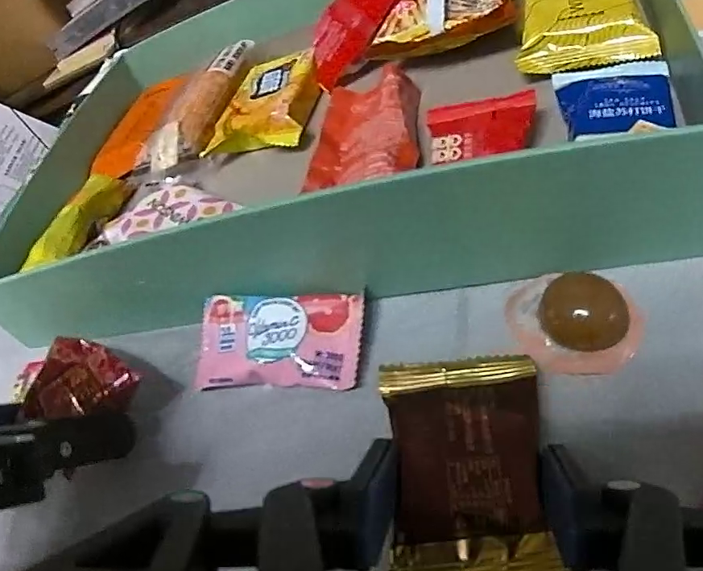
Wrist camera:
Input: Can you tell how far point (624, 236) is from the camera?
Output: 18.5 centimeters
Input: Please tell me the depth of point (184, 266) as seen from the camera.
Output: 24.2 centimeters
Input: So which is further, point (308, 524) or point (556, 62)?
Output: point (556, 62)
